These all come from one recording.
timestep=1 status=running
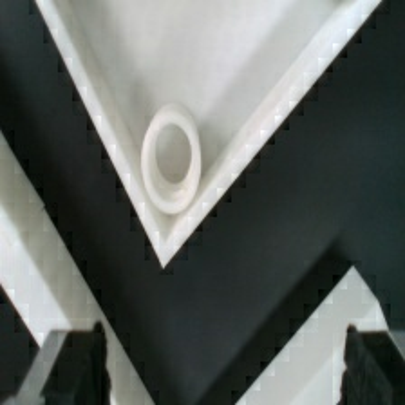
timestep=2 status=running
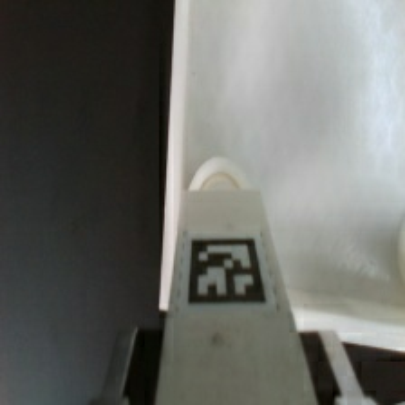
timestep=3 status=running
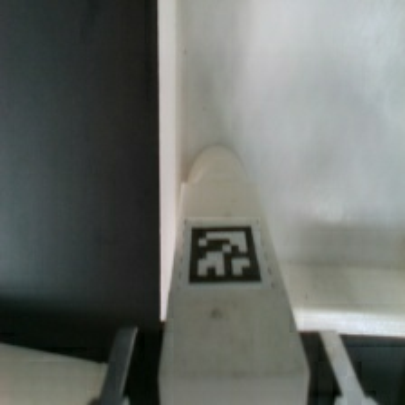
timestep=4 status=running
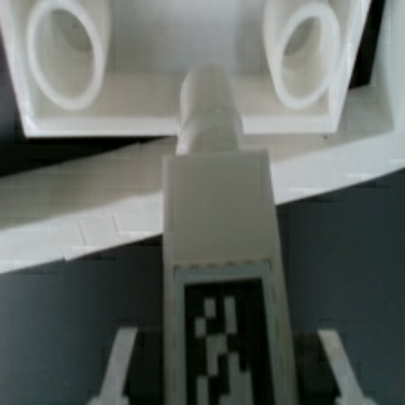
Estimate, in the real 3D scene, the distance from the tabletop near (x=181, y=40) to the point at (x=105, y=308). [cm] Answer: 15.7
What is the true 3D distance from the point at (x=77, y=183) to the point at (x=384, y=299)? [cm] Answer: 28.8
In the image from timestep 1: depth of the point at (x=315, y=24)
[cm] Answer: 17.1
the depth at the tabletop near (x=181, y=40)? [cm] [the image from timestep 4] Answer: 16.0
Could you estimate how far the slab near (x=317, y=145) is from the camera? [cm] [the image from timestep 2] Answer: 15.3
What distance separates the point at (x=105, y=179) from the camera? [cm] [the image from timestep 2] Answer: 15.6
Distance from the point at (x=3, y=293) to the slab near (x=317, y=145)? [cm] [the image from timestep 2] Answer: 17.8
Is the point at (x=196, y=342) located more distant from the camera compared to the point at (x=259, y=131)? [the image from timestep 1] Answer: yep
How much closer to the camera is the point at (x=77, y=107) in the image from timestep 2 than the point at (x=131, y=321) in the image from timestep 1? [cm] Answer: 4.6
